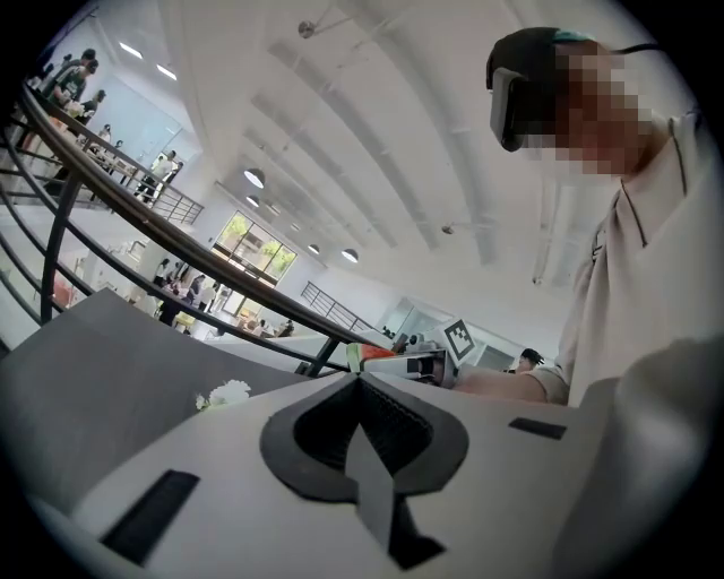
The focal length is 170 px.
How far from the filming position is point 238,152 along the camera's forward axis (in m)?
3.657

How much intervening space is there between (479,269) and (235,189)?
7751 mm

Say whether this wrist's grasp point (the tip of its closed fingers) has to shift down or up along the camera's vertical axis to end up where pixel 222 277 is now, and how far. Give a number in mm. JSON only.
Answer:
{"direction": "up", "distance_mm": 93}

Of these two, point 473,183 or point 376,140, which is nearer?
point 473,183

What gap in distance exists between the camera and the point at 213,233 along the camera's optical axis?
4.747 metres

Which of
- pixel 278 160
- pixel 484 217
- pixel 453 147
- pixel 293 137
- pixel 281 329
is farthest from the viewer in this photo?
pixel 281 329

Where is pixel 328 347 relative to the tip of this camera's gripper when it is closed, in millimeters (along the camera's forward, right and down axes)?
(778, -174, 264)

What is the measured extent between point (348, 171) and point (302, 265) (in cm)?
465.2

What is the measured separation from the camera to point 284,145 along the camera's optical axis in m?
3.216

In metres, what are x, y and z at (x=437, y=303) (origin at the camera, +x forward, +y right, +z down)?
(3.823, 1.830, 0.344)

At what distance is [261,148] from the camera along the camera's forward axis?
10.996 ft

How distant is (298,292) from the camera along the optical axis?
726.1cm

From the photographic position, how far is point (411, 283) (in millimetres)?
4567

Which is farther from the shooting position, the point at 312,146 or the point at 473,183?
the point at 312,146

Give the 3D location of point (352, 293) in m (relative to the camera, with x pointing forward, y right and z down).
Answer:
(5.860, -0.246, 0.150)

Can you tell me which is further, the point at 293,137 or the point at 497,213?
the point at 293,137

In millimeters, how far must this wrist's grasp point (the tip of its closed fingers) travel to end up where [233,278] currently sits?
619

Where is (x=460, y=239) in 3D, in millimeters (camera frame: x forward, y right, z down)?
(3291, 2178, -1076)

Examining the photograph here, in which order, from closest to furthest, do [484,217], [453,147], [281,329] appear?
1. [453,147]
2. [484,217]
3. [281,329]

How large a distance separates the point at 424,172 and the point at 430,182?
214 mm

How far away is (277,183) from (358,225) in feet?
9.998

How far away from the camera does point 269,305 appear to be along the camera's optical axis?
0.627 m

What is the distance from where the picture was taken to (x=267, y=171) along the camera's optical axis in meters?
4.304

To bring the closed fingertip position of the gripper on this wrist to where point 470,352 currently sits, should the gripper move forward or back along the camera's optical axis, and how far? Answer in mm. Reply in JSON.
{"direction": "forward", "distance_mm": 121}

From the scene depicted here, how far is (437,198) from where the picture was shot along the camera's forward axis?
2.832 metres

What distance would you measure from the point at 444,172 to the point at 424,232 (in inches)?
66.57

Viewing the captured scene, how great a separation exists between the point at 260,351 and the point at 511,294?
4.432 m
